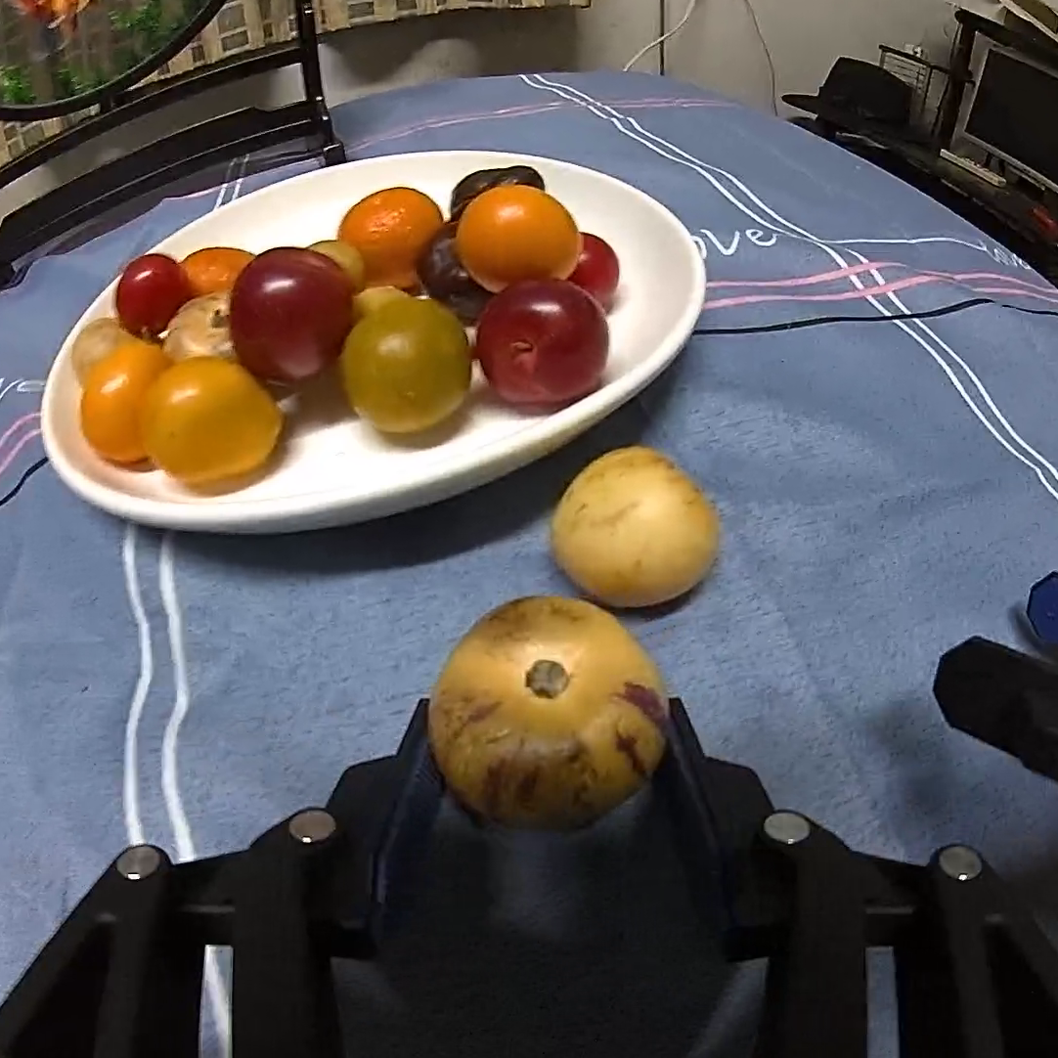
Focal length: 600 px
Q1. Which side of the yellowish fruit at <549, 705> is the midpoint between the yellowish fruit at <549, 705> and the small red tomato at <153, 289>, left or right?
A1. left

Q2. If I drag the yellowish fruit at <549, 705> straight toward the small red tomato at <153, 289>, which way does it move in the image, right or left?
A2. left

